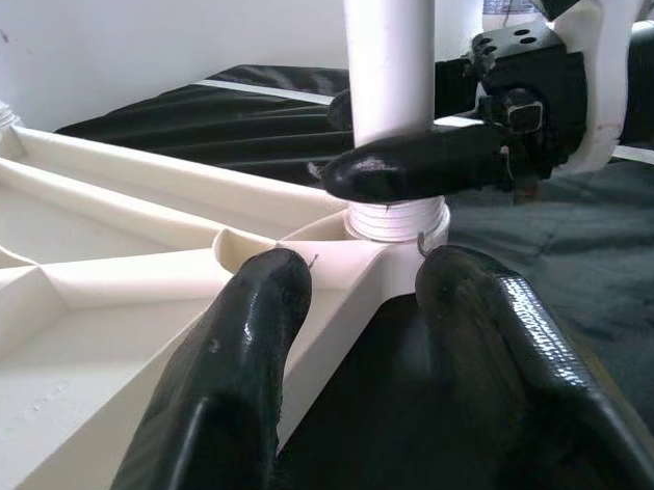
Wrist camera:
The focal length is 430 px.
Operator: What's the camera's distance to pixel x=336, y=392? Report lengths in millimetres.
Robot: 191 millimeters.
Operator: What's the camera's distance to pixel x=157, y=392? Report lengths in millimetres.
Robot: 63 millimeters.
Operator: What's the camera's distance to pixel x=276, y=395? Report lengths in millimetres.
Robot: 67 millimeters.
